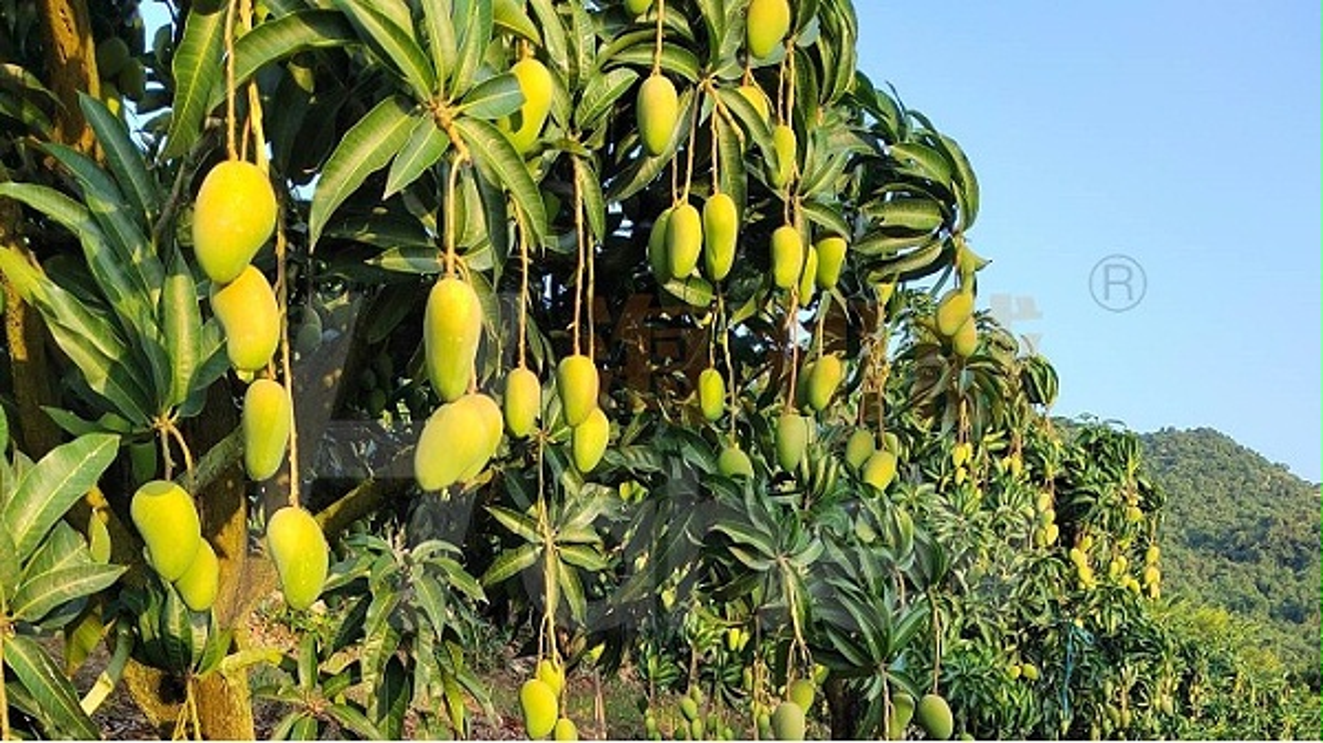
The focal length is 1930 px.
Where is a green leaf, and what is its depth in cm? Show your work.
Pixel: (360, 157)
Edge pixels: (309, 245), (404, 100)
Apparent size = sqrt((404 - 309)^2 + (245 - 100)^2) = 173 px
Real size: about 15.8 cm
Distance = focal length * real size / apparent size = 1930 * 15.8 / 173 = 176.3 cm
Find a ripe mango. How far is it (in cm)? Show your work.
Pixel: (453, 336)
Edge pixels: (448, 402), (453, 276)
Apparent size = sqrt((453 - 448)^2 + (402 - 276)^2) = 126 px
Real size: about 11.6 cm
Distance = focal length * real size / apparent size = 1930 * 11.6 / 126 = 177.7 cm
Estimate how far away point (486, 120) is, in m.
1.809
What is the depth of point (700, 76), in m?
2.453
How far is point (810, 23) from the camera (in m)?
2.551
